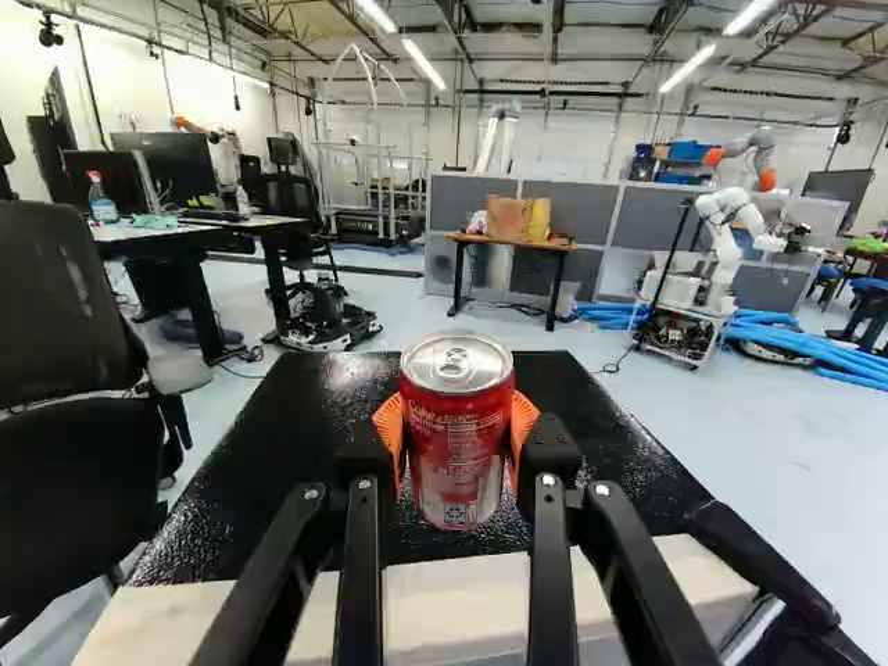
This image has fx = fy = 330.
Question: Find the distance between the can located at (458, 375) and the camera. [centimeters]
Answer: About 16.0cm

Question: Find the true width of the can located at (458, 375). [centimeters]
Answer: About 4.7cm

